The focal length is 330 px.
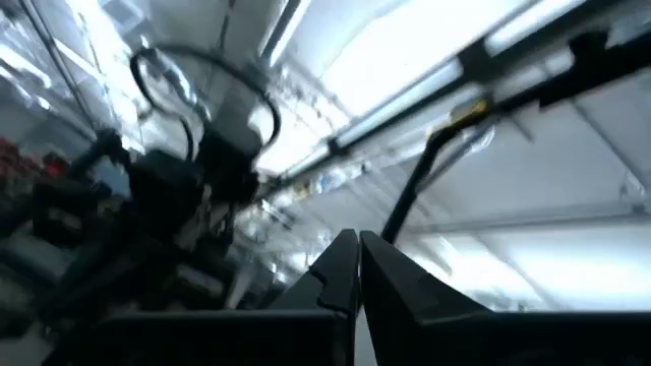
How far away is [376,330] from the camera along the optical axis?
0.082m

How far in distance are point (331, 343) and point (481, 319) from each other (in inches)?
0.67

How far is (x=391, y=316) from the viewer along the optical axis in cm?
6.9

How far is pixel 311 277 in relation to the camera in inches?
2.85

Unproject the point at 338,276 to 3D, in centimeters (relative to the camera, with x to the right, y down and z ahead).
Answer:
(0.2, 2.0, 7.3)

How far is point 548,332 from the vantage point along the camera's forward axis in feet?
0.116

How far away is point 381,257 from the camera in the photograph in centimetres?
8.4

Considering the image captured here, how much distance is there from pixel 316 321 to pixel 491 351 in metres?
0.020

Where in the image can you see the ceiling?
[342, 211]

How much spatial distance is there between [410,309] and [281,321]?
0.032m

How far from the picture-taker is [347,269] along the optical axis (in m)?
0.076

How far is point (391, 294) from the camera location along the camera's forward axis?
6.9 centimetres

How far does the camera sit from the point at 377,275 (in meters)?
0.078

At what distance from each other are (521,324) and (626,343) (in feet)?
0.039

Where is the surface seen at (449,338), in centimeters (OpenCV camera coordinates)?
(1.6, 2.0, 4.4)
